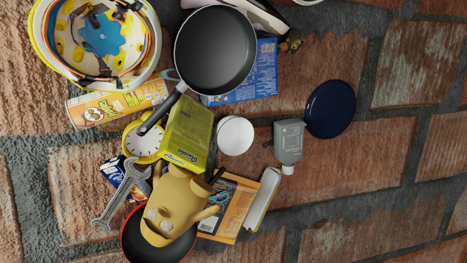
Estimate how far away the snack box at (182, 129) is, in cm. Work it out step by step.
Edge pixels: (200, 102), (180, 166)
True size ≈ 16.7 cm
Size in pixels = √((200 − 180)² + (166 − 102)²) = 67 px
Focal length ≈ 330 px
Depth = focal length × true size ÷ size in pixels = 330 × 16.7 ÷ 67 = 82.3 cm
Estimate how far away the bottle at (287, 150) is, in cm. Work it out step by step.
Edge pixels: (289, 118), (289, 175)
True size ≈ 17.3 cm
Size in pixels = 175 − 118 = 57 px
Depth = focal length × true size ÷ size in pixels = 330 × 17.3 ÷ 57 = 100.2 cm
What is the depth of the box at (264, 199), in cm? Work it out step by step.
Edge pixels: (275, 167), (249, 231)
True size ≈ 21.6 cm
Size in pixels = √((275 − 249)² + (231 − 167)²) = 69 px
Depth = focal length × true size ÷ size in pixels = 330 × 21.6 ÷ 69 = 103.3 cm
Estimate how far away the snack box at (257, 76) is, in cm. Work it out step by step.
Edge pixels: (199, 95), (275, 95)
True size ≈ 19.8 cm
Size in pixels = 275 − 199 = 76 px
Depth = focal length × true size ÷ size in pixels = 330 × 19.8 ÷ 76 = 86.0 cm
